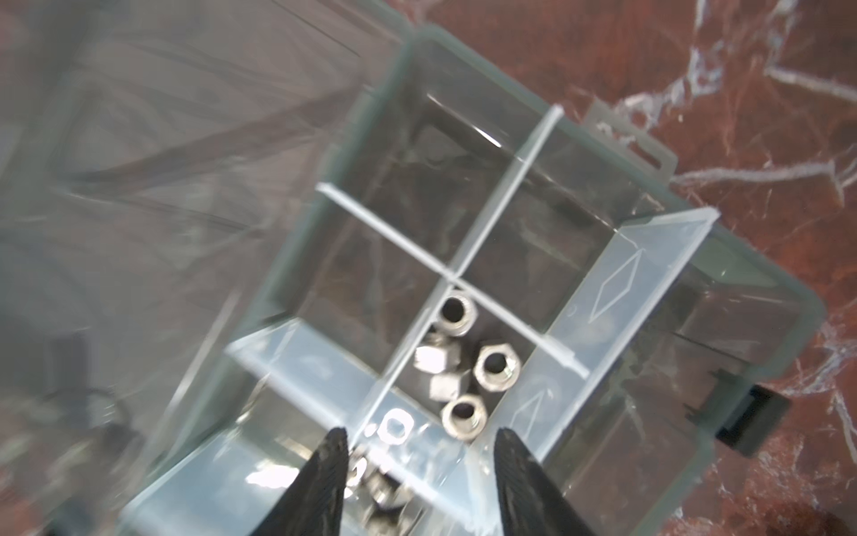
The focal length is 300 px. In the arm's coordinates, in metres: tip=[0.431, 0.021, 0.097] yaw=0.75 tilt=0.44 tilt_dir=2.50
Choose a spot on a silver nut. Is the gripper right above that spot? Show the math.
Silver nut: at (498, 362)
Spot straight below the gripper: (425, 370)
Gap right in the image: about 0.040 m
Gap up in the image: about -0.001 m
Image right, in the arm's axes = (cos(yaw), sin(yaw)) = (cos(0.75), sin(0.75)) = (0.732, 0.682)
Image up, in the arm's axes = (-sin(yaw), cos(yaw)) = (-0.682, 0.732)
Move = gap right * image right + gap up * image up = 0.040 * (0.732, 0.682) + (-0.001) * (-0.682, 0.732) = (0.030, 0.027) m
Goal = tip + move = (0.431, 0.021) + (0.030, 0.027) = (0.461, 0.048) m
Length of the move = sqrt(0.030^2 + 0.027^2) = 0.040 m
Lined up (within 0.02 m)? 0.040 >= 0.02, so no
